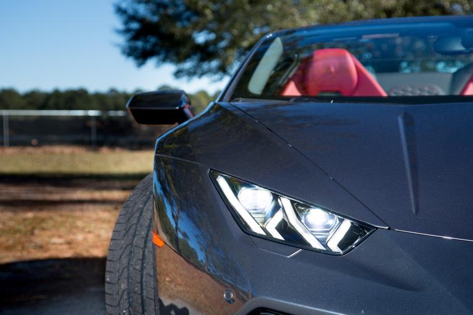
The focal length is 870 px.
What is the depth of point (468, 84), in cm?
489.8
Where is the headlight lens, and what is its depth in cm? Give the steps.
Pixel: (289, 218)
Edge pixels: (211, 175), (358, 243)
Apparent span = sqrt((358 - 211)**2 + (243 - 175)**2) = 162 px
Actual span ~ 57.2 cm
Depth = focal length * actual span / apparent span = 870 * 57.2 / 162 = 307.2 cm
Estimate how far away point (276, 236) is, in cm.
303.0
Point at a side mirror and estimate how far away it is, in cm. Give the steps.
Pixel: (160, 107)
Edge pixels: (127, 107), (190, 107)
Apparent span = 190 - 127 = 63 px
Actual span ~ 30.0 cm
Depth = focal length * actual span / apparent span = 870 * 30.0 / 63 = 414.3 cm
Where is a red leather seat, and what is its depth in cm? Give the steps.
Pixel: (332, 76)
Edge pixels: (294, 75), (378, 83)
Apparent span = sqrt((378 - 294)**2 + (83 - 75)**2) = 84 px
Actual span ~ 45.8 cm
Depth = focal length * actual span / apparent span = 870 * 45.8 / 84 = 474.4 cm
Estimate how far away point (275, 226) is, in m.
3.051
